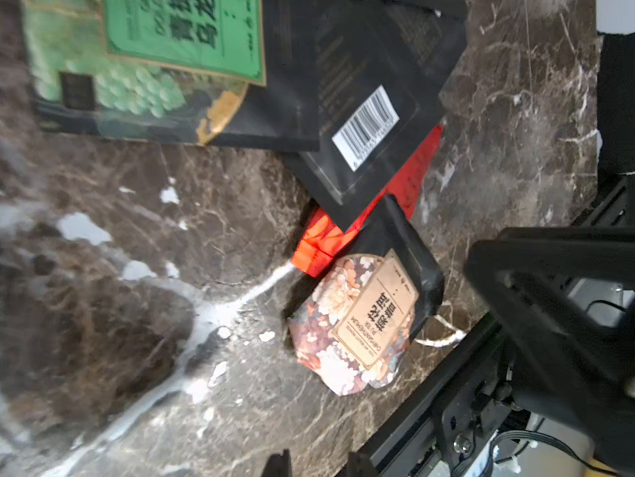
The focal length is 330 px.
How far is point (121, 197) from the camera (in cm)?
10.8
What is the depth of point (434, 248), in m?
0.209
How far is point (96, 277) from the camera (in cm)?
10.7
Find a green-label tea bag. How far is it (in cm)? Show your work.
Location: (201, 35)
Opposite edges: (106, 43), (262, 43)
Span in pixels = 262 - 106 = 156 px
Physical span ≈ 4.9 cm
Distance from the camera = focal length · physical span / span in pixels = 330 · 4.9 / 156 = 10.4 cm
